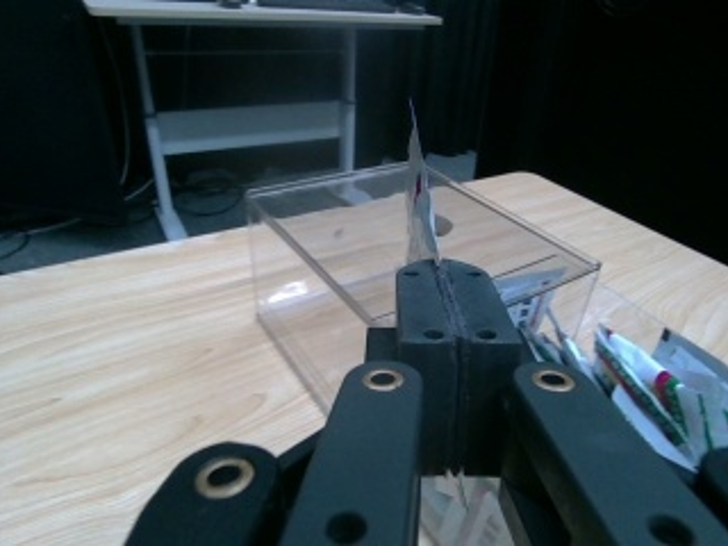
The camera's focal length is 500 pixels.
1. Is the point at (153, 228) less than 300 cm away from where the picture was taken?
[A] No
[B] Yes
[B]
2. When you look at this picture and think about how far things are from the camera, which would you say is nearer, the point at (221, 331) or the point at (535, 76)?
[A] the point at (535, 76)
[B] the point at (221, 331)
[B]
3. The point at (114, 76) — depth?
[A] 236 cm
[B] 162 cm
[B]
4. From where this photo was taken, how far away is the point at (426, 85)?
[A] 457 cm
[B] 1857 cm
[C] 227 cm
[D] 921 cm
[C]
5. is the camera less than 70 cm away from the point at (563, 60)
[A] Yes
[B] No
[B]
